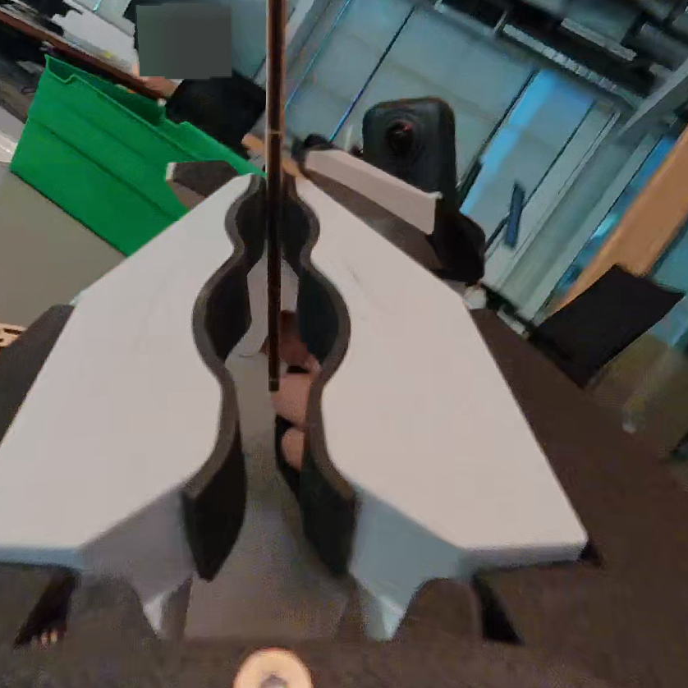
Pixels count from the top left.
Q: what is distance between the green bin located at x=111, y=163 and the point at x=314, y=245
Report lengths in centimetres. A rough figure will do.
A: 45 cm
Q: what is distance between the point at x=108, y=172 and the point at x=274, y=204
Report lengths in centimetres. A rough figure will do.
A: 43 cm
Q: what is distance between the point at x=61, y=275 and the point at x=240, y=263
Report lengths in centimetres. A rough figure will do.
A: 35 cm
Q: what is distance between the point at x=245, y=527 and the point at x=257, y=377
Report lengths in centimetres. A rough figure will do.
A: 17 cm
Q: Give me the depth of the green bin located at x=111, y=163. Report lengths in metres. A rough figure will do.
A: 0.50 m
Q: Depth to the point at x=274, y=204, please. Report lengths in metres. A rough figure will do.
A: 0.13 m
